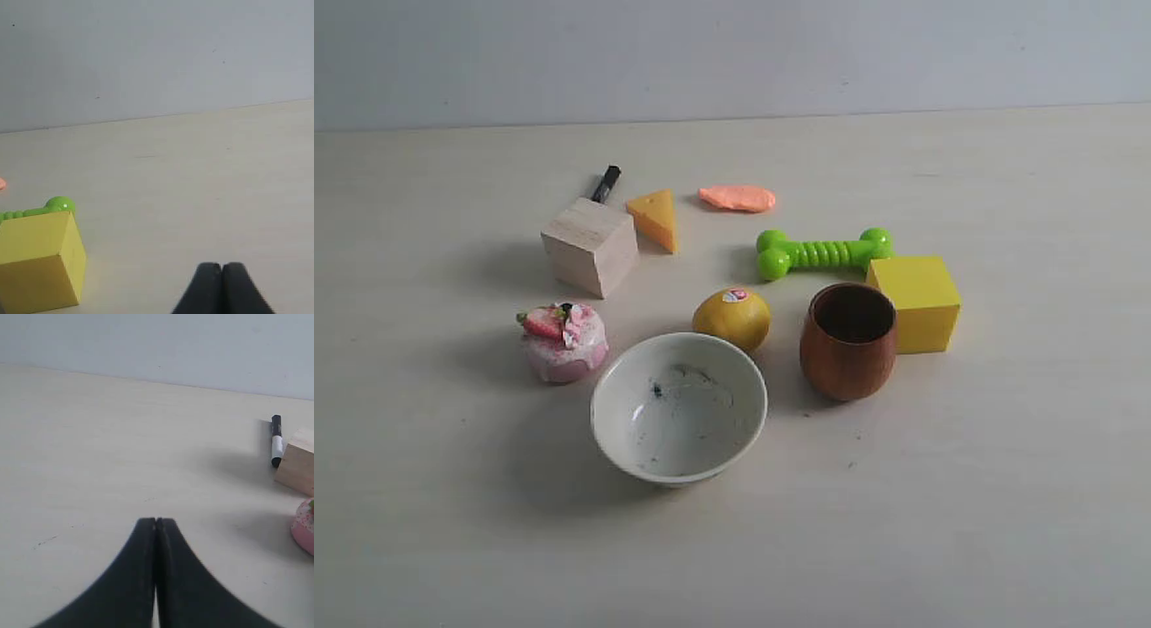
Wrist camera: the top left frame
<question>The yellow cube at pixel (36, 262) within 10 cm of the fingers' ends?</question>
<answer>No.</answer>
